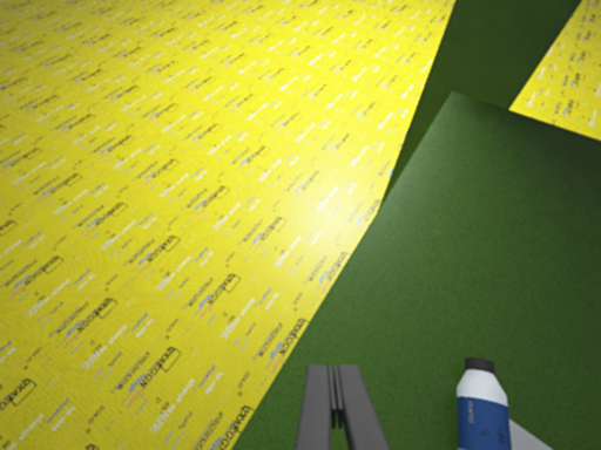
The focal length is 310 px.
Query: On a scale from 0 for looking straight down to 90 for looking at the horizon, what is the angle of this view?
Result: About 33°
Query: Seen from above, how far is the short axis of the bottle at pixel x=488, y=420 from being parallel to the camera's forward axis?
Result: About 76°
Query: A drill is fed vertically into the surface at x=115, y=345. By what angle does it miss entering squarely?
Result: About 0°
